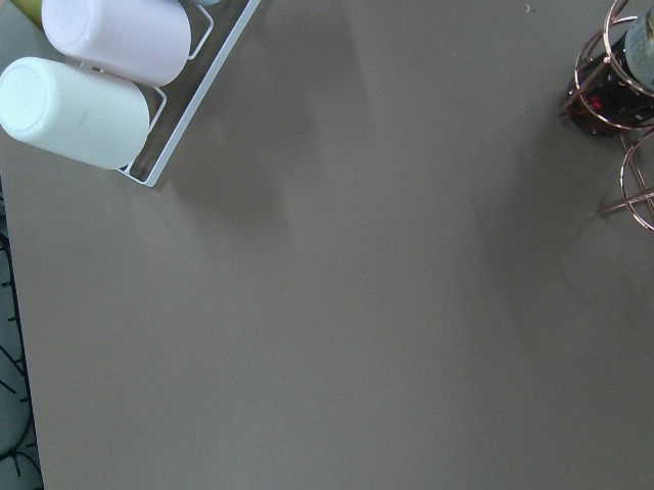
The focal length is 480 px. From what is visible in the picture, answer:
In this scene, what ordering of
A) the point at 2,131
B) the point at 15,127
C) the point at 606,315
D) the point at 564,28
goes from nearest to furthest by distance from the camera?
the point at 15,127 < the point at 606,315 < the point at 564,28 < the point at 2,131

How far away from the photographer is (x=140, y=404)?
0.455 metres

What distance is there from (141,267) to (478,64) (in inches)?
14.56

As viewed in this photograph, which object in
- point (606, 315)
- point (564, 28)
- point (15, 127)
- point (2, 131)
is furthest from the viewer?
point (2, 131)

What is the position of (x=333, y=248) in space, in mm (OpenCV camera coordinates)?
(6, 1, 435)

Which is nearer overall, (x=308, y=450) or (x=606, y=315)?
(x=606, y=315)

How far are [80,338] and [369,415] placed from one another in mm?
293

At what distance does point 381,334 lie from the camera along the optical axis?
421mm

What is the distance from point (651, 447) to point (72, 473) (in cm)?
51.8

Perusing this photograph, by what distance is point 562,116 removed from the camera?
0.409 metres

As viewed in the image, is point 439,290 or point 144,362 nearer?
point 439,290

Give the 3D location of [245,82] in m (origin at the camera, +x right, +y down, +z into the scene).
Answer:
(-0.080, -0.162, 0.464)

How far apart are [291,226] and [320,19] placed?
0.201 m

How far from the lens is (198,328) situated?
0.451 metres

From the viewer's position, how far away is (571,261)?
39.9 centimetres

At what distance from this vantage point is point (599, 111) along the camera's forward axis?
35.9cm

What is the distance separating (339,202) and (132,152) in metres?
0.181

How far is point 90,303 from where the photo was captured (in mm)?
473

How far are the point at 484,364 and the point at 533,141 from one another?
19.8 cm

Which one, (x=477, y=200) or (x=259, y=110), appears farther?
(x=259, y=110)

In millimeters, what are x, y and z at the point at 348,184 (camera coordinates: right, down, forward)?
(20, -59, 438)

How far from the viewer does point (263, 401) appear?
1.425 ft

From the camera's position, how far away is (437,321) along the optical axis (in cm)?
41.4
